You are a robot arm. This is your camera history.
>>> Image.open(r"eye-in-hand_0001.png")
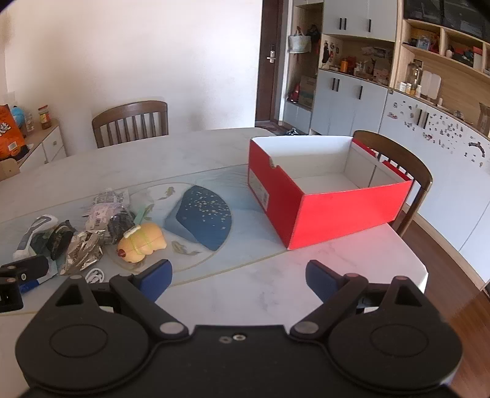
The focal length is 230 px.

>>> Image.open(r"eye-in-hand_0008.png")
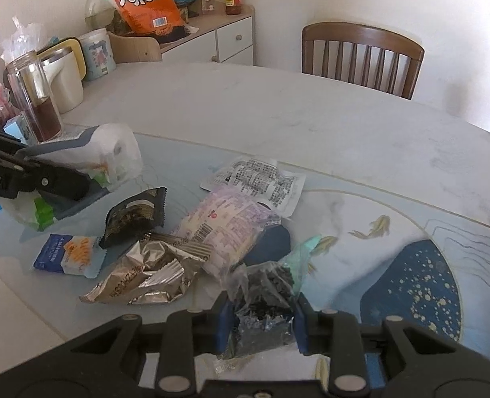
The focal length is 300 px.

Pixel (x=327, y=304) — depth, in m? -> 0.224
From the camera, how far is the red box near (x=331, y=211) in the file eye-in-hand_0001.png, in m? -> 0.320
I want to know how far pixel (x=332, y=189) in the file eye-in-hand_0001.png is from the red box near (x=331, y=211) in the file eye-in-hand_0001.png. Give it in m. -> 0.200
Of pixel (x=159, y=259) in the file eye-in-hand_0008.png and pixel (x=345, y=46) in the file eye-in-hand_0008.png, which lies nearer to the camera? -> pixel (x=159, y=259) in the file eye-in-hand_0008.png
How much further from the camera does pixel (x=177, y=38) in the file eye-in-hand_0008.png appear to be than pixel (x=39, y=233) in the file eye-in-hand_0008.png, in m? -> 0.443
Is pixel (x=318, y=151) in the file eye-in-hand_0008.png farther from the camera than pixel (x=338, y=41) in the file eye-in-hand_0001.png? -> no
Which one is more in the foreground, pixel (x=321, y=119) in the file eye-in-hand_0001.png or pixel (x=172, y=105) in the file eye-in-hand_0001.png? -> pixel (x=172, y=105) in the file eye-in-hand_0001.png
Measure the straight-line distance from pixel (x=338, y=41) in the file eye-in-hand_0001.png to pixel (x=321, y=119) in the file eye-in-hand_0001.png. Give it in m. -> 1.076
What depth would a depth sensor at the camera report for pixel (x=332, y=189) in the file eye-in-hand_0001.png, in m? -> 0.496
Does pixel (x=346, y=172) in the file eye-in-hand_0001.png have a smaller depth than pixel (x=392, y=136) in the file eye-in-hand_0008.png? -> no
